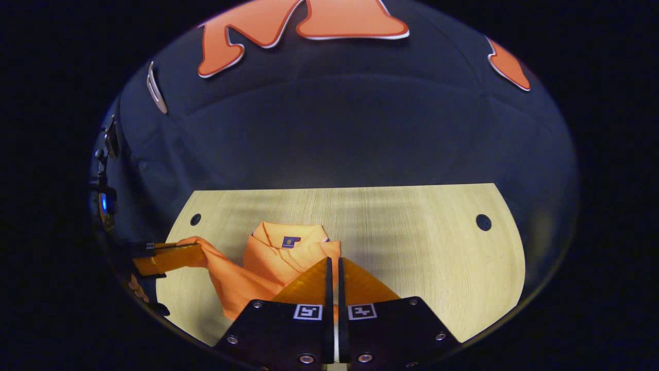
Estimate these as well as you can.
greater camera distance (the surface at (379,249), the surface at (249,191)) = surface at (249,191)
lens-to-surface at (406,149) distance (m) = 0.297
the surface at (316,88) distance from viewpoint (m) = 0.207
